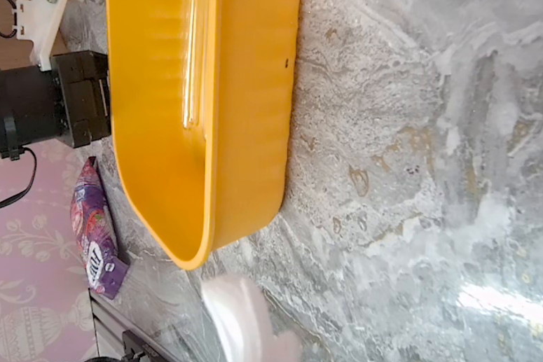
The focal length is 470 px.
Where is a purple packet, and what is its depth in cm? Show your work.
Position in the image: (90, 211)
Edge pixels: (80, 173), (115, 297)
Size in pixels = √((115 - 80)² + (297 - 173)²) = 129 px
Physical size ≈ 17.4 cm
Distance = focal length × physical size / size in pixels = 470 × 17.4 / 129 = 63.4 cm
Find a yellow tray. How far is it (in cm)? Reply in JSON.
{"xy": [188, 203], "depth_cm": 36.0}
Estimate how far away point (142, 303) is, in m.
0.594
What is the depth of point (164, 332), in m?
0.539
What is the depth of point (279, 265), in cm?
32.5
